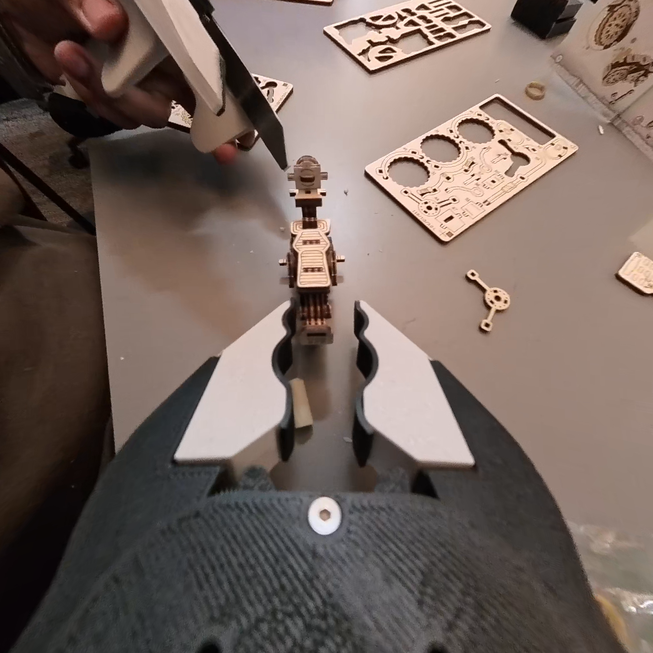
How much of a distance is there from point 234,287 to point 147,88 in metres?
0.14

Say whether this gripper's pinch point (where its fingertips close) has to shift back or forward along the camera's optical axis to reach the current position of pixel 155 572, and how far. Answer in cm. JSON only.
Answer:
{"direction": "back", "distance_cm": 11.0}

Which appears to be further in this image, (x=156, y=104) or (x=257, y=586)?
(x=156, y=104)

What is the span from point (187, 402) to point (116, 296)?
0.14 meters

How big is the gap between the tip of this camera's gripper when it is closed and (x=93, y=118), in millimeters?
210

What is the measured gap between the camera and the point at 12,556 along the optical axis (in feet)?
0.37

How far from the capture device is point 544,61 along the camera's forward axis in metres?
0.28

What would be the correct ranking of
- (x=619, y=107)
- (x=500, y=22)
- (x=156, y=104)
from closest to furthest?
(x=156, y=104) → (x=619, y=107) → (x=500, y=22)

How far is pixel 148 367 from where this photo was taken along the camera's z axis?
0.16m

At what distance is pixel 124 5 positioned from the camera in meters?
0.13

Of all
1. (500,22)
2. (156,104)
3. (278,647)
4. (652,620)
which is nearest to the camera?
(278,647)

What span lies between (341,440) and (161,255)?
169mm

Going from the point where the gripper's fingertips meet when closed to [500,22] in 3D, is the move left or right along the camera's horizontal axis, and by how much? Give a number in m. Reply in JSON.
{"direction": "right", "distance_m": 0.198}

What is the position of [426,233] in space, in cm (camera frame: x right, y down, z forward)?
(7.3, -6.8, 20.0)

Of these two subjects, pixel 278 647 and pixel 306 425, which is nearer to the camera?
pixel 278 647

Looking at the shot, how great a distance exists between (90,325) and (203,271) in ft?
0.24

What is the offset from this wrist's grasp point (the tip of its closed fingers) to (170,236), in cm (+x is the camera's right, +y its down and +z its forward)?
(-11.0, -4.9, 4.1)

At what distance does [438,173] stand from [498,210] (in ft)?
0.18

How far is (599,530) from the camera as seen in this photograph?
132mm

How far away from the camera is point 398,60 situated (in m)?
0.27

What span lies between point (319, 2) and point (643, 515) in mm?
526

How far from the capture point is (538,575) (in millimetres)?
46

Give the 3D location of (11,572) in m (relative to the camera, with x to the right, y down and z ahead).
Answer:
(-0.129, 0.101, 0.112)

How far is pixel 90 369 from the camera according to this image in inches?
6.01

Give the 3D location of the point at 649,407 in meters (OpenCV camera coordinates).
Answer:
(0.184, 0.046, 0.156)

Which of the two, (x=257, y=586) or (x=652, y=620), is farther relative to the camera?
(x=652, y=620)

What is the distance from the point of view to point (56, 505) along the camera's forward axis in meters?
0.13
